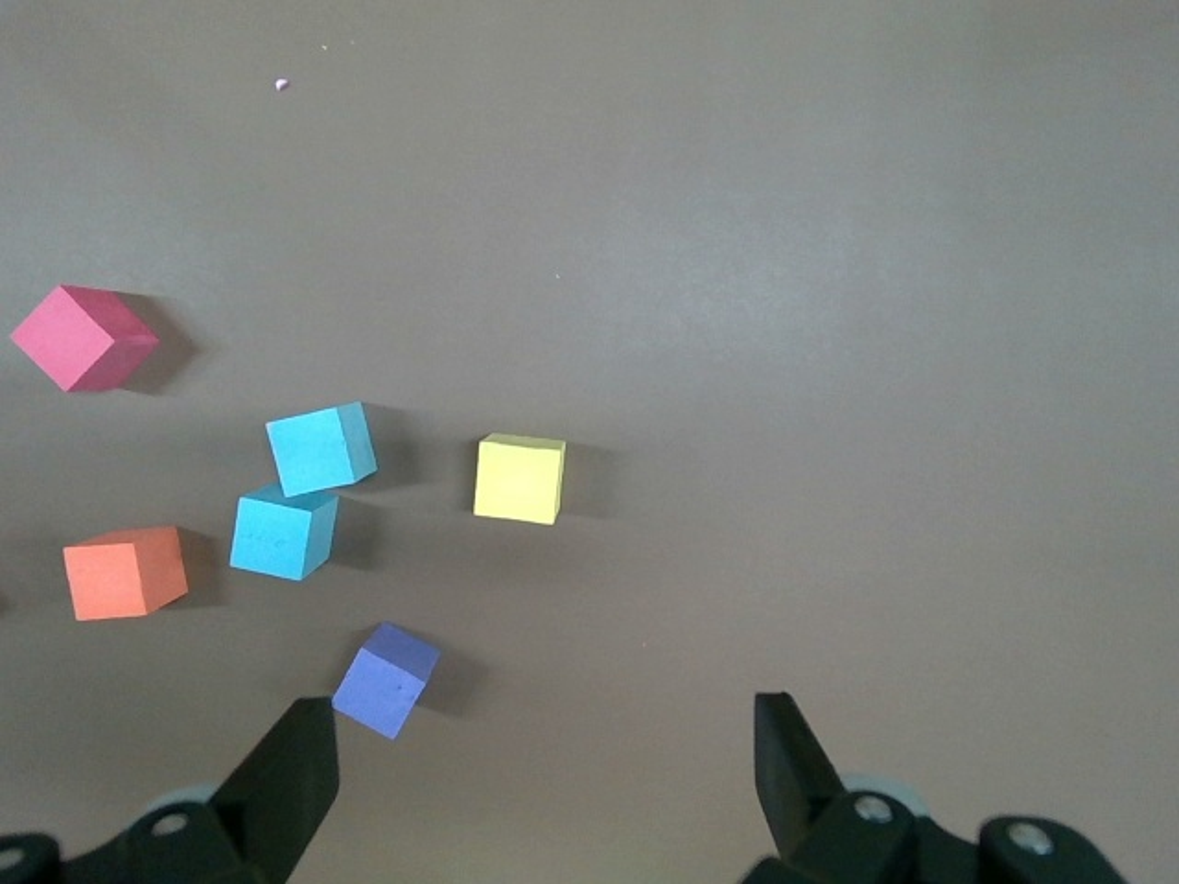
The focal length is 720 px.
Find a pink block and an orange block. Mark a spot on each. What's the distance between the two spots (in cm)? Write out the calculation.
Pink block: at (83, 336), depth: about 54.6 cm
Orange block: at (124, 571), depth: about 56.8 cm
Difference across the image: about 18.7 cm
Depth difference = 56.8 - 54.6 = 2.2 cm
Total distance = sqrt(difference across the image^2 + depth difference^2) = sqrt(18.7^2 + 2.2^2) = 18.8 cm
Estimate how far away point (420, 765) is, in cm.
65.4
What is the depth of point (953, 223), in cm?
57.5
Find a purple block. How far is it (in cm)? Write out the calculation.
Location: (378, 691)
Opposite edges: (361, 723), (409, 636)
Size in the image = sqrt((409 - 361)^2 + (723 - 636)^2) = 99 px
True size: about 7.9 cm
Depth = focal length * true size / size in the image = 720 * 7.9 / 99 = 57.5 cm
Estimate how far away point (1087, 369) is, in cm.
58.8
